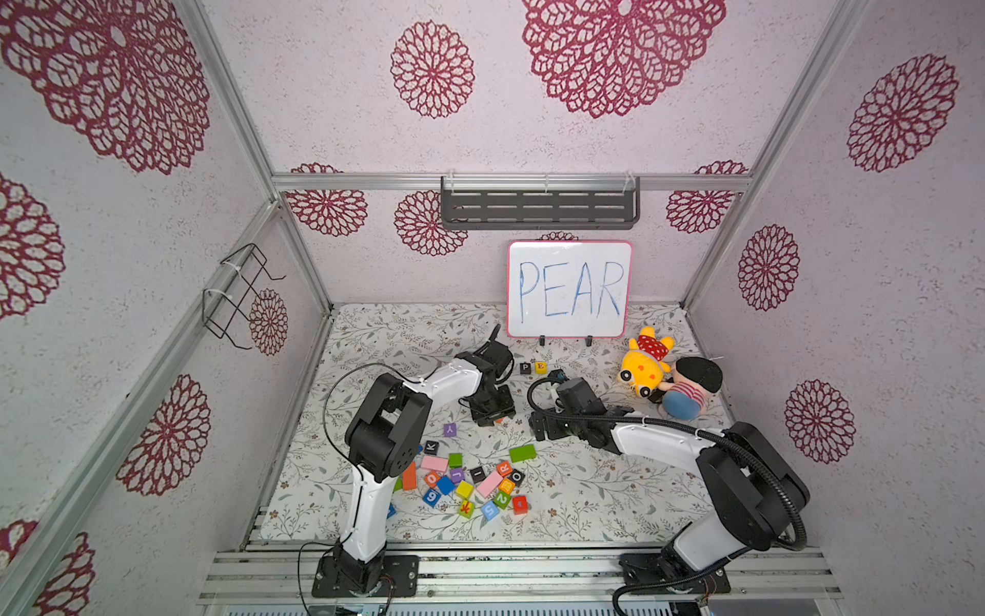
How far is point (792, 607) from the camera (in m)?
0.738
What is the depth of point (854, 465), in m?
0.717
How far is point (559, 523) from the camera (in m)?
0.821
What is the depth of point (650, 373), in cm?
98.8
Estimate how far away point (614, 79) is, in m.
0.795
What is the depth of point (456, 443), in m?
0.935
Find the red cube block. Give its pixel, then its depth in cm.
(520, 505), 82.1 cm
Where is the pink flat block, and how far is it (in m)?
(437, 463), 0.894 m
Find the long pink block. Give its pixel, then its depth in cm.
(491, 481), 87.0 cm
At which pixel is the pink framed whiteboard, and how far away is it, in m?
(556, 289), 1.086 m
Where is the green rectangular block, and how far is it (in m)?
(524, 453), 0.922 m
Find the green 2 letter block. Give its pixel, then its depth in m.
(501, 499), 0.839 m
